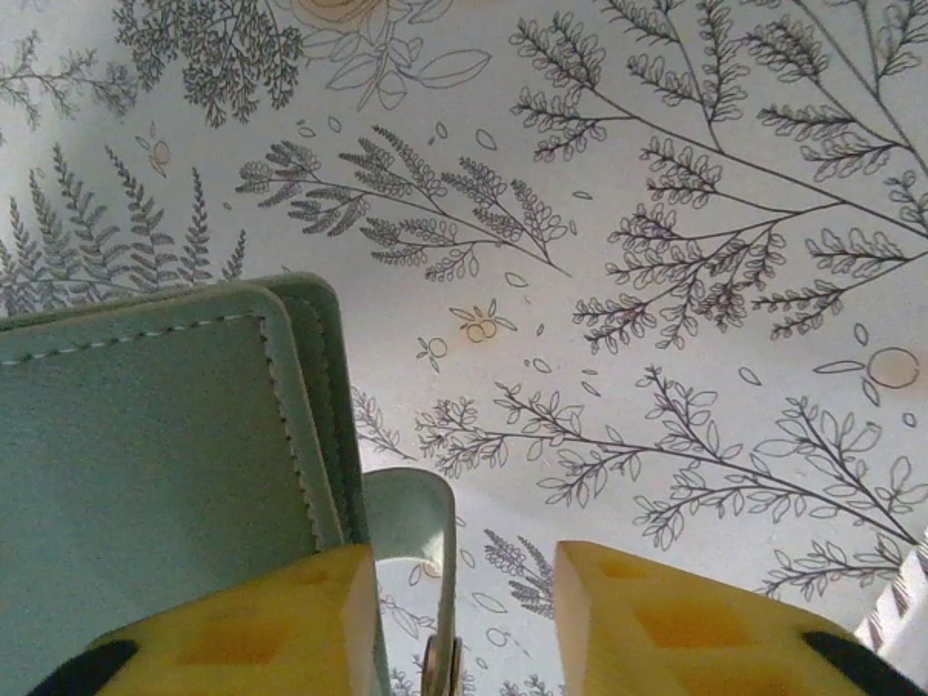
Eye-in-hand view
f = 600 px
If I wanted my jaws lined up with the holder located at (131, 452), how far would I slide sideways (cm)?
left: 4 cm
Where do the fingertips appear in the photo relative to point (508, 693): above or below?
above
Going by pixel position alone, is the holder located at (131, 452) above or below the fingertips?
above
